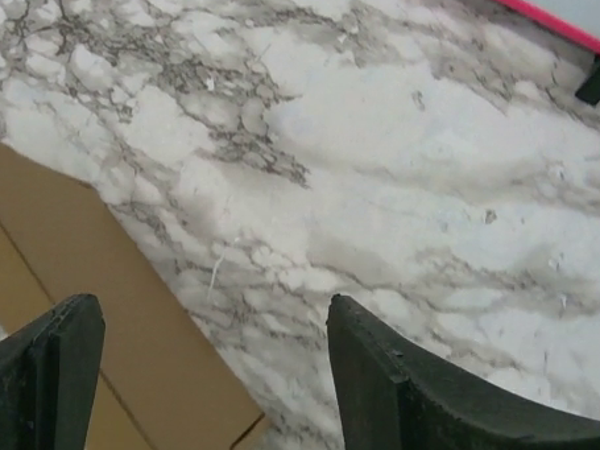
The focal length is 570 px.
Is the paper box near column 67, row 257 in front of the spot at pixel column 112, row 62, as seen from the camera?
Yes

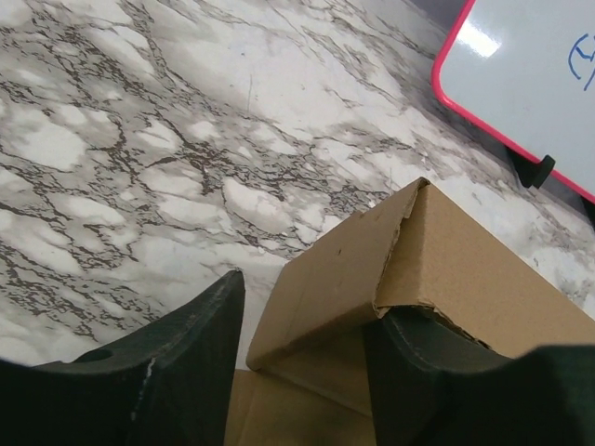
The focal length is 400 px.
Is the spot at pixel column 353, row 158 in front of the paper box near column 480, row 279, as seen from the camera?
No

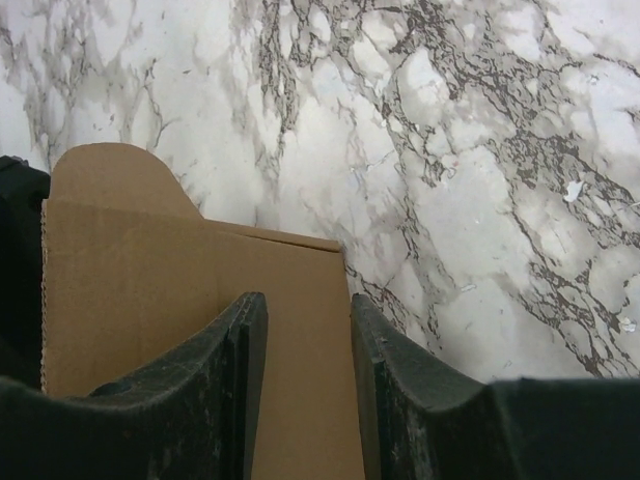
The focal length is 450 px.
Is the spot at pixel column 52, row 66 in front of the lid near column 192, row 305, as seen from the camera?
No

